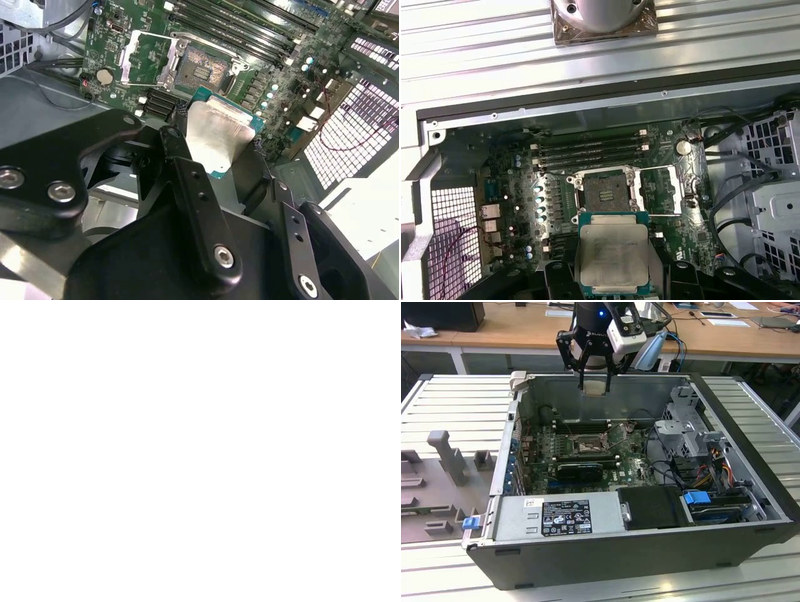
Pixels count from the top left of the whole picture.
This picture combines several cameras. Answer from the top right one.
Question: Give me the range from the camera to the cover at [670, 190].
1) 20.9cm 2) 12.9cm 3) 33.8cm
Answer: 3

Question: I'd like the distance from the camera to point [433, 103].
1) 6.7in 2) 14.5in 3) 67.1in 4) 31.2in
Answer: 2

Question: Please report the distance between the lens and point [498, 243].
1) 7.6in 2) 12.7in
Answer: 2

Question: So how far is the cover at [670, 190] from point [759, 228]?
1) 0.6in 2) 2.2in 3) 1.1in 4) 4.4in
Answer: 4

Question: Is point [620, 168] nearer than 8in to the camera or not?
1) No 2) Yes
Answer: 1

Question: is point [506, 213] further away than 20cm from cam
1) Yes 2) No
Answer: 1

